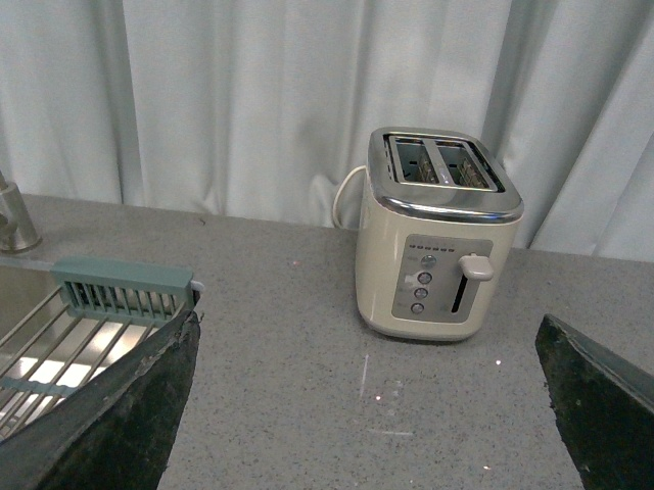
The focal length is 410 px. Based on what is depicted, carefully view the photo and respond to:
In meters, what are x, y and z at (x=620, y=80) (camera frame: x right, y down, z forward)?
(0.369, -0.215, 0.506)

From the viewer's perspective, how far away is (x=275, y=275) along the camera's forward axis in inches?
22.17

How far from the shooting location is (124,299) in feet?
1.679

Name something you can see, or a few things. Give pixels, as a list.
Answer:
- teal-edged wire rack (118,291)

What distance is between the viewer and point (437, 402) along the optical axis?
41.0cm

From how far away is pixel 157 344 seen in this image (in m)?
0.082

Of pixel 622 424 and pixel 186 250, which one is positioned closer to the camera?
pixel 622 424

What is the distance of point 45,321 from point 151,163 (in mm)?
279

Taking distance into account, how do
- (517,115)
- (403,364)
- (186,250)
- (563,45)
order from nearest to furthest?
(403,364) < (563,45) < (517,115) < (186,250)

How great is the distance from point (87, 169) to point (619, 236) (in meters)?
0.863

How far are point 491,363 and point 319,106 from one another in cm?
40.7

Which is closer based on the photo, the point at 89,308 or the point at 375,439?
the point at 375,439

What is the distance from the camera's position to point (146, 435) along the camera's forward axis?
0.076m

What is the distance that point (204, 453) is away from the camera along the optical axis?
0.351 meters

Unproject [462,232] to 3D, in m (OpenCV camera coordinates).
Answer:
(0.127, -0.018, 0.381)

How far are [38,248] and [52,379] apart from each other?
0.794ft

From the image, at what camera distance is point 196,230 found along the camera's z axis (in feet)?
2.115

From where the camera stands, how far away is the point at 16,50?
0.564 m
